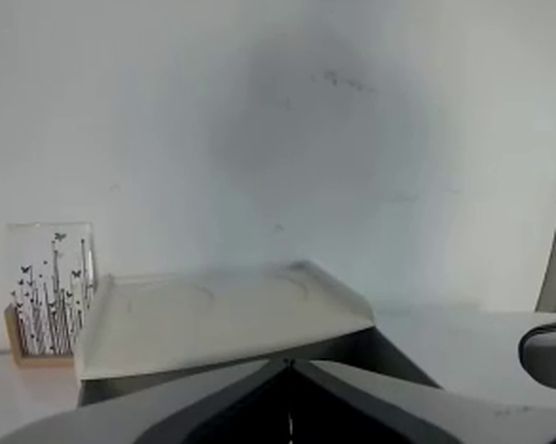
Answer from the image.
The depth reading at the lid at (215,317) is 9.4 inches.
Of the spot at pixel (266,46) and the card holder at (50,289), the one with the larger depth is the spot at pixel (266,46).
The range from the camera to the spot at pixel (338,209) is 14.5 inches.
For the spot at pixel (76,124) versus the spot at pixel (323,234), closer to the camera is the spot at pixel (76,124).
